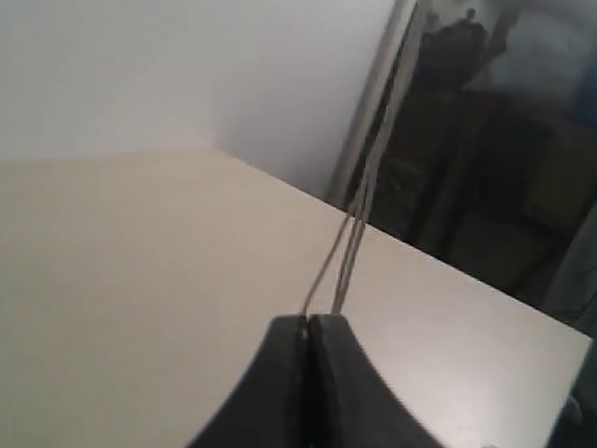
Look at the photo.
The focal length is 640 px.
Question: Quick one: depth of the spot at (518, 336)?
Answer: 80.6 cm

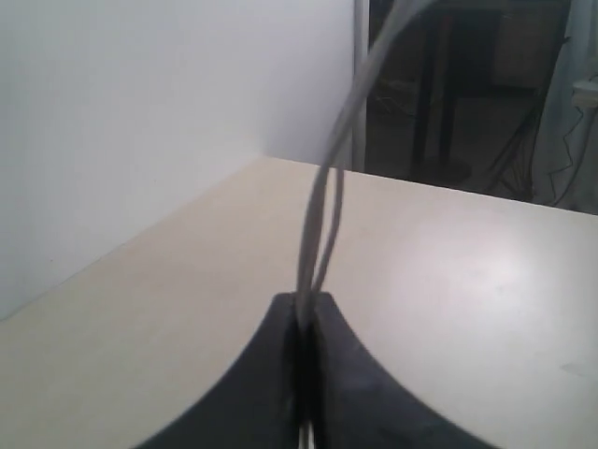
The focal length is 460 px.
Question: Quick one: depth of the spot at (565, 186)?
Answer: 167.1 cm

